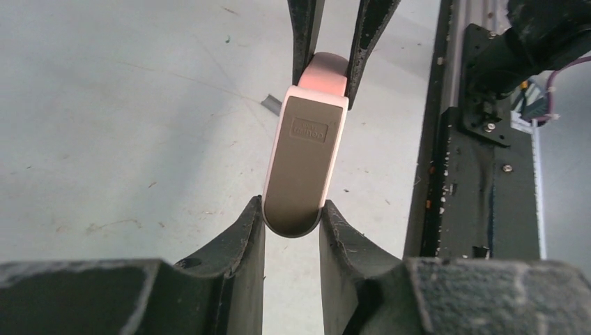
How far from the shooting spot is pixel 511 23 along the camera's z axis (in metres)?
0.335

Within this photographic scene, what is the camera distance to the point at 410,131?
0.351 meters

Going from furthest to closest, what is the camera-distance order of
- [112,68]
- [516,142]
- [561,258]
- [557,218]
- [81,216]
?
[516,142]
[557,218]
[561,258]
[112,68]
[81,216]

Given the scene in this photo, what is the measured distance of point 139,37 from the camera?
0.319m

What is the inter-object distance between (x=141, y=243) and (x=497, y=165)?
0.389 metres

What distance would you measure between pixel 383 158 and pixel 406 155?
3.0cm

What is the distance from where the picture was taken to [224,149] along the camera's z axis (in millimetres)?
292

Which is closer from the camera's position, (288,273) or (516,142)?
(288,273)

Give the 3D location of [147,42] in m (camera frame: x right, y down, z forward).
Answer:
(-0.160, -0.134, 0.318)

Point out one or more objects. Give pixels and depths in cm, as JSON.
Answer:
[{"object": "stapler", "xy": [306, 160], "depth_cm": 12.6}]

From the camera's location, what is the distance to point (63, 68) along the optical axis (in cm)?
28.7

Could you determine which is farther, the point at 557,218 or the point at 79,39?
the point at 557,218

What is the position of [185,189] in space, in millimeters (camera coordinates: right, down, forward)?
(-100, 19, 269)

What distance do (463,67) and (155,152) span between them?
1.312 feet

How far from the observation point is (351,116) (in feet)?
1.119

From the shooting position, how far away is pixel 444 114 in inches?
14.98

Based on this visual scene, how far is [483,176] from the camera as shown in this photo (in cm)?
34.5

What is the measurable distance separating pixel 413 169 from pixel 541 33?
18.6 centimetres
